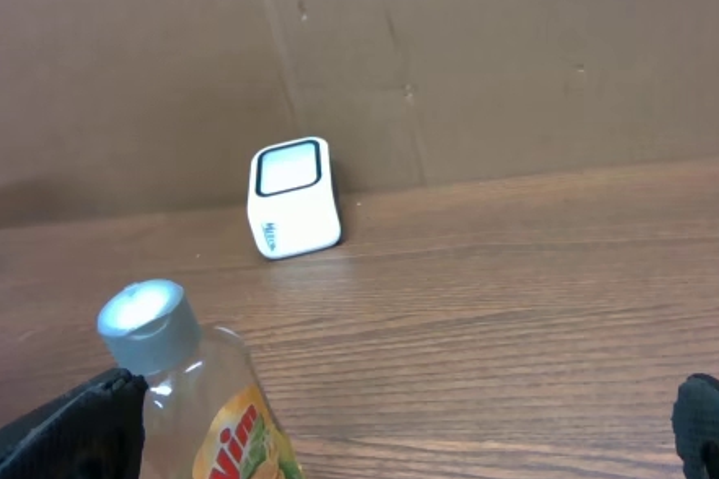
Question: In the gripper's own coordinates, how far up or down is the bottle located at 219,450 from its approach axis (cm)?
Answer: Move 10.3 cm down.

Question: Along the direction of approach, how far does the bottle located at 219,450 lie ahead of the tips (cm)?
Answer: About 7.6 cm along the axis.

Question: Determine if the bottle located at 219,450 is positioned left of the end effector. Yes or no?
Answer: yes

